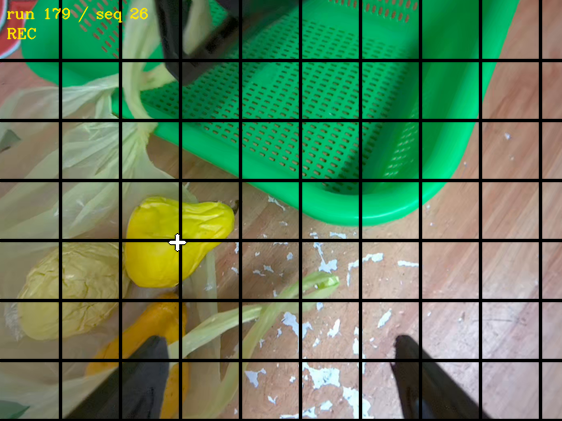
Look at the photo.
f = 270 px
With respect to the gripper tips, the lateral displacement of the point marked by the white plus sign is 7.8 centimetres left.
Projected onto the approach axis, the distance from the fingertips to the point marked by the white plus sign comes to 10.7 centimetres.
